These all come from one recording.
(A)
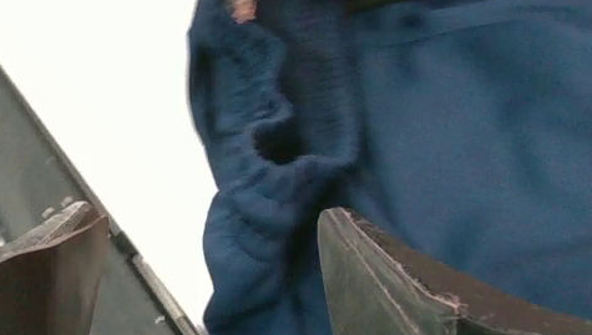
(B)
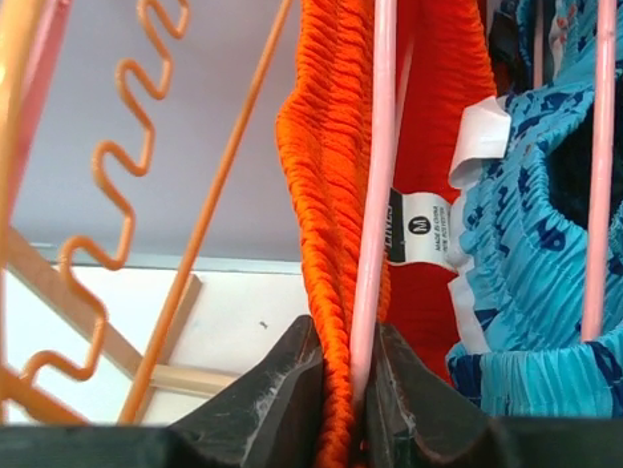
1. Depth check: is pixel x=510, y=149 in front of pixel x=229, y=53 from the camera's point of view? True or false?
True.
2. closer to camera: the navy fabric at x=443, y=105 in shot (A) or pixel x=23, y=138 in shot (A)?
The navy fabric at x=443, y=105 in shot (A).
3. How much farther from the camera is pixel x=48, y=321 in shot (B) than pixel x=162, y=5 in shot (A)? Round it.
43cm.
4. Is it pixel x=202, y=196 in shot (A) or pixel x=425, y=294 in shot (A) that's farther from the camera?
Pixel x=202, y=196 in shot (A).
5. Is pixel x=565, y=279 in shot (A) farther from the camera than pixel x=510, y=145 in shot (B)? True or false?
True.
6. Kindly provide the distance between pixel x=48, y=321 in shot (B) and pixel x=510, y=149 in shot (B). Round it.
69cm.
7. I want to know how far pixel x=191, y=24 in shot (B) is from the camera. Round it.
48cm.
